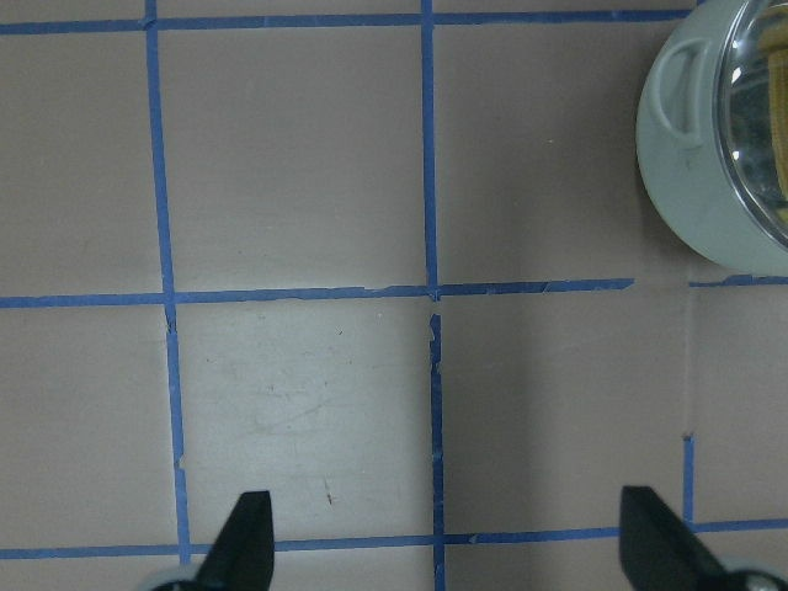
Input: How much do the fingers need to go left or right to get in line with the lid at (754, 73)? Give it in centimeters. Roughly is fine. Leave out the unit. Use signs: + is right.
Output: 22
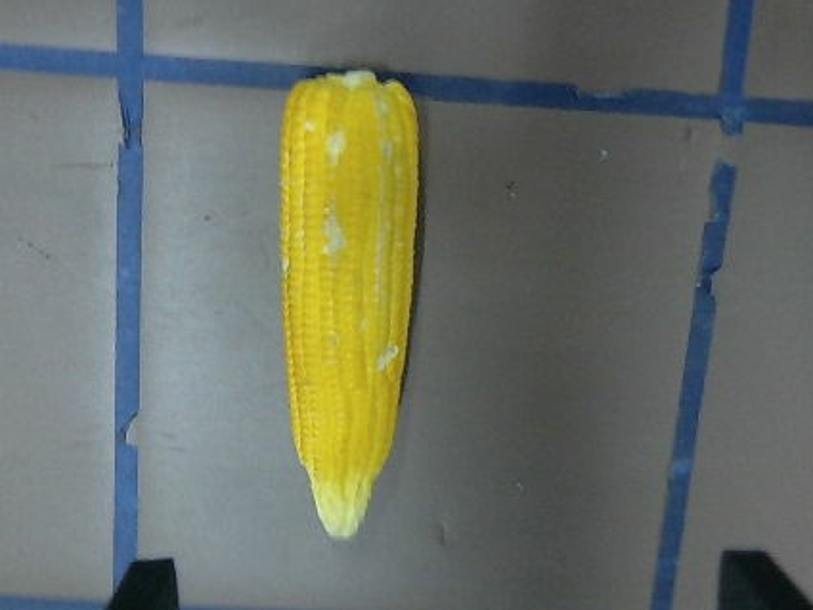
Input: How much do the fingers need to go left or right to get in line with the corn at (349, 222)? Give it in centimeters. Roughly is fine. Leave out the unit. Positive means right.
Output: -2
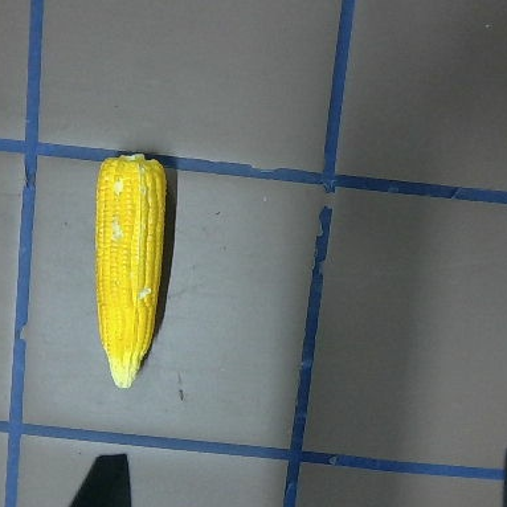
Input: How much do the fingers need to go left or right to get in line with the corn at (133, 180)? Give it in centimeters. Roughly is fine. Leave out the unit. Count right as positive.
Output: -11
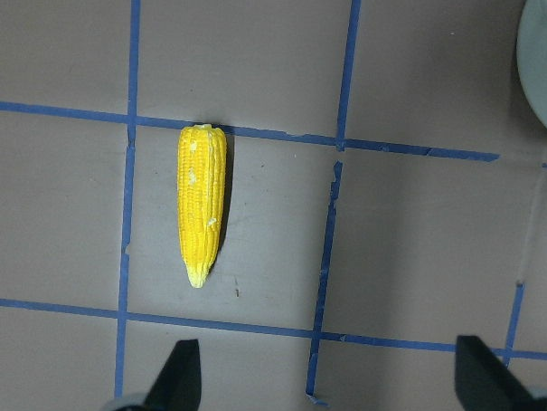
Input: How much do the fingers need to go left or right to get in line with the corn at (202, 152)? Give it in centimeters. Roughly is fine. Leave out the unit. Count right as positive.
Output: -11
